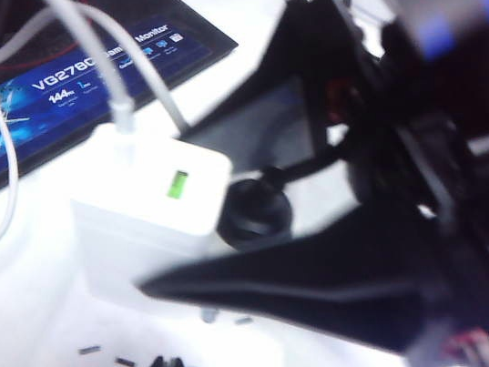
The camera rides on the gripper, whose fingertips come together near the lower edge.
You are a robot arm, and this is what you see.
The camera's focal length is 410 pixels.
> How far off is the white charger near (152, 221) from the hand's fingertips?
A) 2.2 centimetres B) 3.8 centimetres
B
